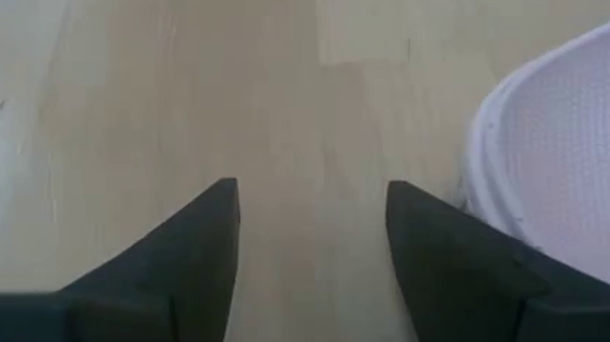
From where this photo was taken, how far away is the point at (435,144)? Roughly 129 mm
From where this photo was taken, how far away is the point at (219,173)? Roughly 127 mm
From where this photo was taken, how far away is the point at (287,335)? Roughly 108 mm
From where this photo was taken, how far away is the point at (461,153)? Roughly 127 mm
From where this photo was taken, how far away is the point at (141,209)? Roughly 126 mm
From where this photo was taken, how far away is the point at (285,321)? Roughly 109 mm
